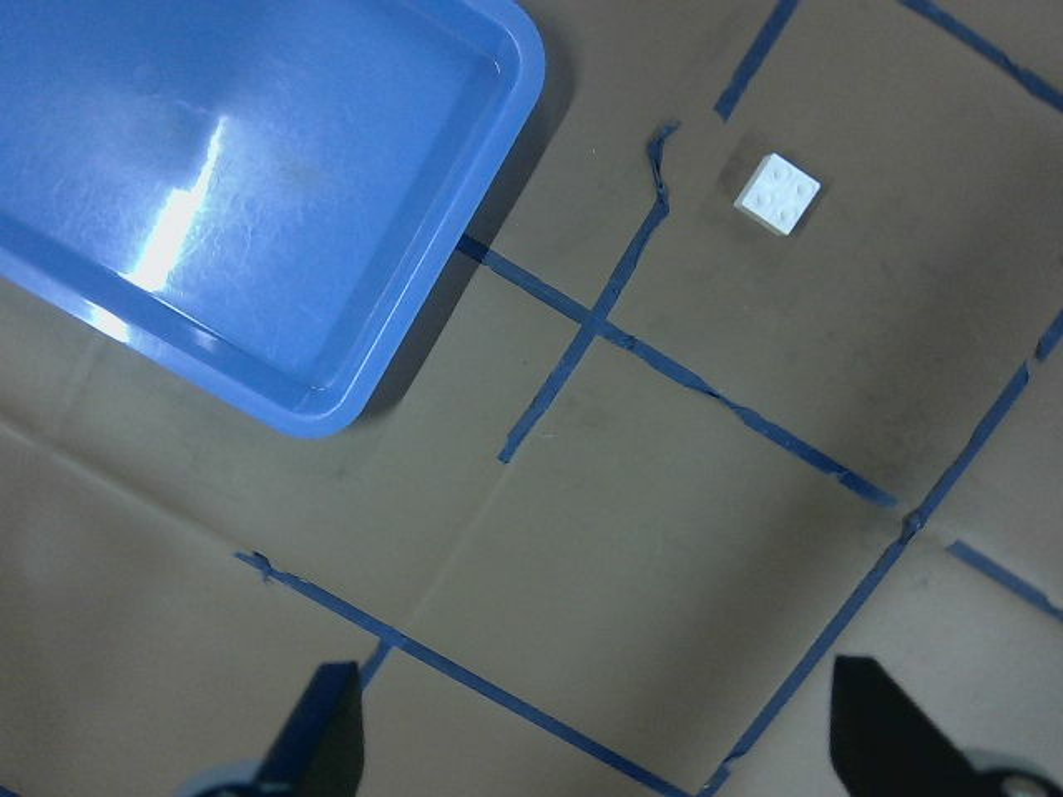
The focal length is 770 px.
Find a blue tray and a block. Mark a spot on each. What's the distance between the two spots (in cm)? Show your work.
Blue tray: pixel (244, 183), depth ~ 44.2 cm
Block: pixel (781, 191), depth ~ 42.2 cm
Offset across the image ~ 30.1 cm
Depth offset = 44.2 - 42.2 = 2.0 cm
Total distance = sqrt(offset across the image**2 + depth offset**2) = sqrt(30.1**2 + 2.0**2) = 30.2 cm
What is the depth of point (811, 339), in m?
0.457
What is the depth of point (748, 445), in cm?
47.0
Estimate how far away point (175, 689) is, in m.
0.509
